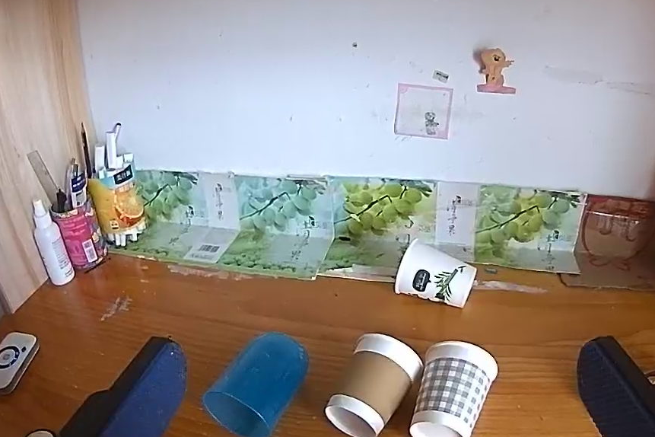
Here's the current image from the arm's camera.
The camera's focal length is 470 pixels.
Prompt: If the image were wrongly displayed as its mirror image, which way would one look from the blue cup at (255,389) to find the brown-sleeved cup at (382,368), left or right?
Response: Left

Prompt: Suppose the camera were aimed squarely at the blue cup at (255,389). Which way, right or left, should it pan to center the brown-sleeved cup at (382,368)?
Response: Right

